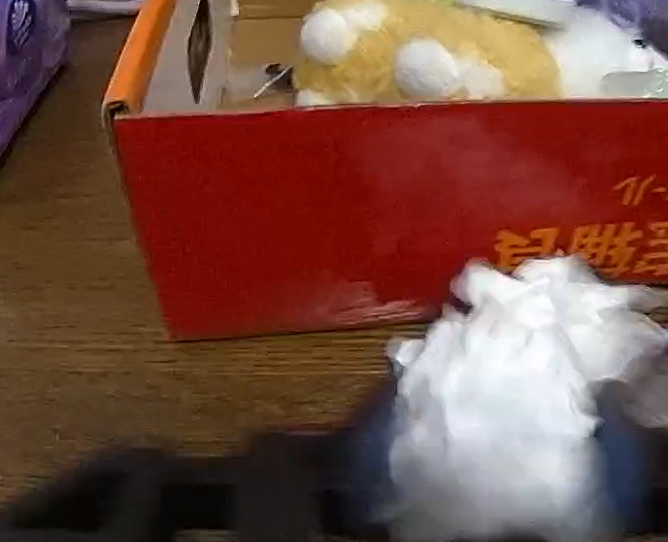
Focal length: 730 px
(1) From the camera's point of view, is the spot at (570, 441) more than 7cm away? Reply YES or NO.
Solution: YES
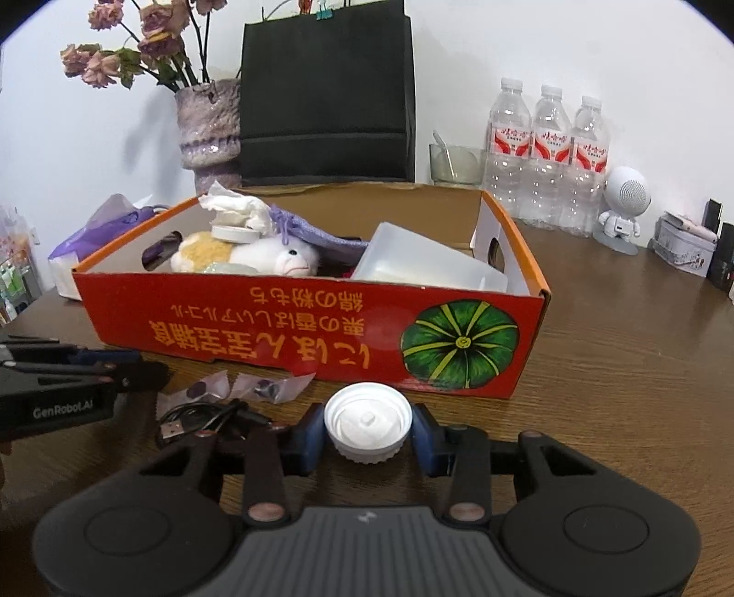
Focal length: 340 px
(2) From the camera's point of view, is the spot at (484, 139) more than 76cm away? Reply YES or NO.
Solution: NO
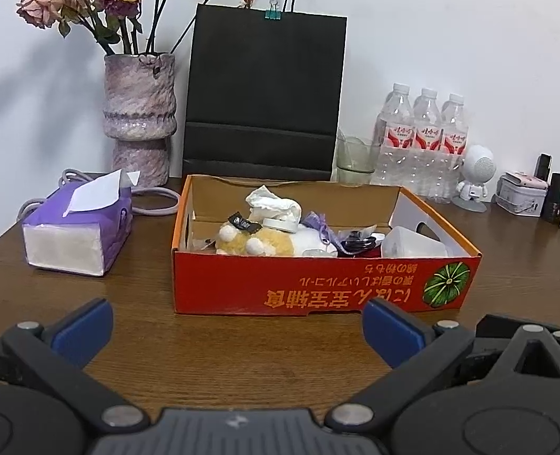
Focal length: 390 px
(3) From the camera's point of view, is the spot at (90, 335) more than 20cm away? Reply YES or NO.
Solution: NO
